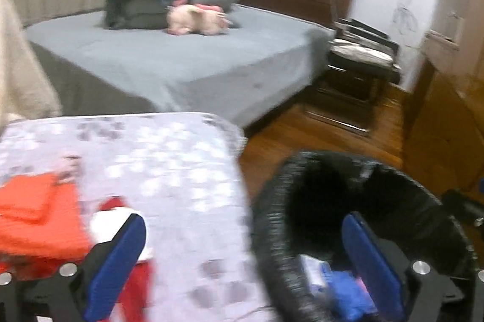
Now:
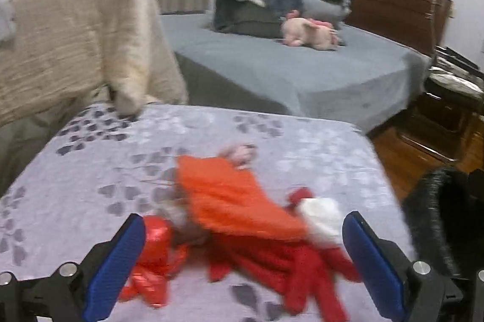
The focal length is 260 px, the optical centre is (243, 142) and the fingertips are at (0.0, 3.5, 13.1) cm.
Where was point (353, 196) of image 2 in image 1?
[182, 199]
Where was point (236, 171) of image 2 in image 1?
[53, 186]
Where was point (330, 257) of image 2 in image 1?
[136, 273]
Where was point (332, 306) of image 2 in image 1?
out of view
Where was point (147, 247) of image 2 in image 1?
out of view
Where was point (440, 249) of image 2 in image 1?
[273, 249]
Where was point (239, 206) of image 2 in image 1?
[33, 226]
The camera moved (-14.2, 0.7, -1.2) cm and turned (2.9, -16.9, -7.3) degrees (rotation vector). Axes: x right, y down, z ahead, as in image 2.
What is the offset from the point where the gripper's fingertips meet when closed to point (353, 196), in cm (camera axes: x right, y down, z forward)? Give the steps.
In image 1: (182, 199)
Lens distortion: too large to triangulate
Depth: about 32.5 cm
Right of the camera: about 15.0 cm
Down from the camera: about 7.4 cm
Offset = (right, down, depth) - fingertips = (15.0, 7.4, 32.5) - (0.0, 3.5, 13.1) = (15.0, 3.9, 19.4) cm
Is that point where the fingertips would close? no
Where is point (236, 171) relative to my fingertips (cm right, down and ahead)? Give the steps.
In image 1: (53, 186)
Lens distortion: too large to triangulate
Depth: about 30.9 cm
Right of the camera = (x - centre x) * depth / focal length = (236 - 243) * 30.9 / 260 = -0.8 cm
Down from the camera = (y - centre y) * depth / focal length = (171 - 142) * 30.9 / 260 = 3.4 cm
Offset = (right, down, depth) - fingertips = (-0.8, 3.4, 30.9) - (0.0, 3.5, 13.1) = (-0.8, -0.1, 17.8) cm
Is that point where the fingertips would close? no
